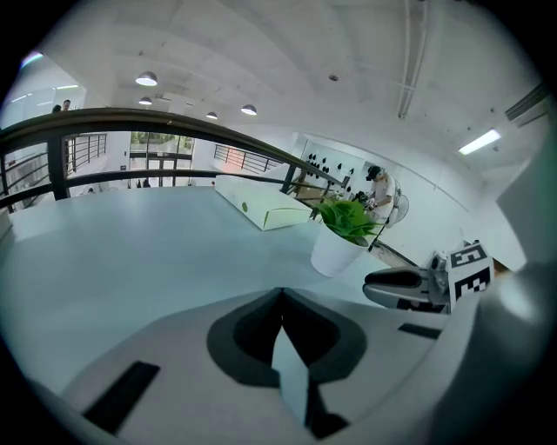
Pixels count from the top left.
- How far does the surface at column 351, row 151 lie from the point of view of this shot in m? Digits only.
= 4.19
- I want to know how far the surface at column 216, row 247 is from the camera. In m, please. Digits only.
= 0.23
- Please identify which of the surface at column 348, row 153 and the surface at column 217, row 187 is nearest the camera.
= surface at column 217, row 187
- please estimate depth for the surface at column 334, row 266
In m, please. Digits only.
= 0.24
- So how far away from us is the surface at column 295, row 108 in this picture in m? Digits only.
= 3.44
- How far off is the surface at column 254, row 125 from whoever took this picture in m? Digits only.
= 4.72
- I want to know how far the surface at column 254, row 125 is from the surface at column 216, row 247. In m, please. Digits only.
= 6.19
